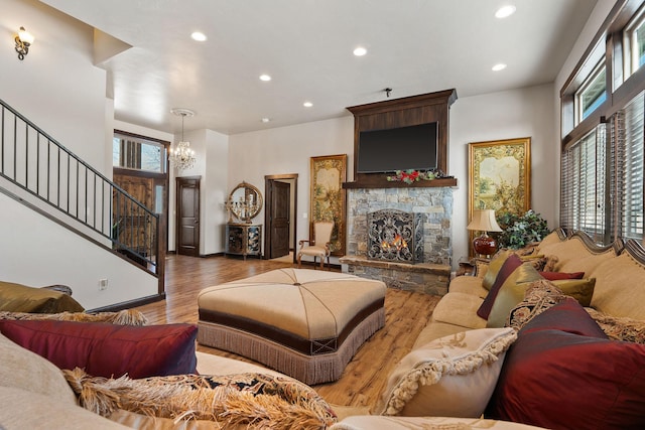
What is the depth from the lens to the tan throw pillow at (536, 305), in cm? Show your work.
Edge pixels: (506, 325), (559, 289)
Actual span across the view ≈ 29.3 cm
Span in pixels = √((559 − 506)² + (325 − 289)²) = 64 px
Focal length ≈ 290 px
Depth = focal length × actual span ÷ span in pixels = 290 × 29.3 ÷ 64 = 132.8 cm
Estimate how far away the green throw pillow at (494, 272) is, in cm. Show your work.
Edge pixels: (507, 250), (483, 287)
Actual span across the view ≈ 39.1 cm
Span in pixels = √((507 − 483)² + (287 − 250)²) = 44 px
Depth = focal length × actual span ÷ span in pixels = 290 × 39.1 ÷ 44 = 257.7 cm
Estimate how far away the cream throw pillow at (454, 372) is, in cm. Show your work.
Edge pixels: (375, 412), (515, 331)
Actual span across the view ≈ 38.4 cm
Span in pixels = √((515 − 375)² + (412 − 331)²) = 162 px
Depth = focal length × actual span ÷ span in pixels = 290 × 38.4 ÷ 162 = 68.7 cm
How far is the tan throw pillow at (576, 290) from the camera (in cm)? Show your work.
Edge pixels: (551, 282), (595, 279)
Actual span across the view ≈ 21.8 cm
Span in pixels = √((595 − 551)² + (282 − 279)²) = 44 px
Depth = focal length × actual span ÷ span in pixels = 290 × 21.8 ÷ 44 = 143.7 cm
